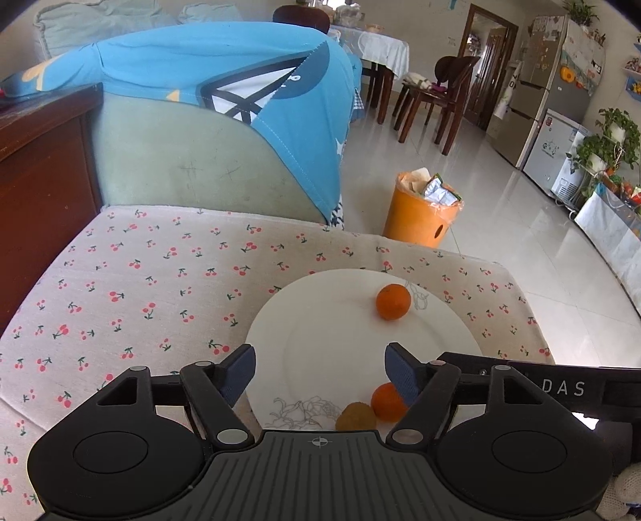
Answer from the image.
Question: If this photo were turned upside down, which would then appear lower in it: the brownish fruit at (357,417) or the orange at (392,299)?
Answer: the orange

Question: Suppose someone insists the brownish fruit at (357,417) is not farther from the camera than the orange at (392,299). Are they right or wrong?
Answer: right

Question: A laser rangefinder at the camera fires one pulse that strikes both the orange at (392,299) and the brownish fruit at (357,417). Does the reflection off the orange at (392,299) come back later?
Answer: yes

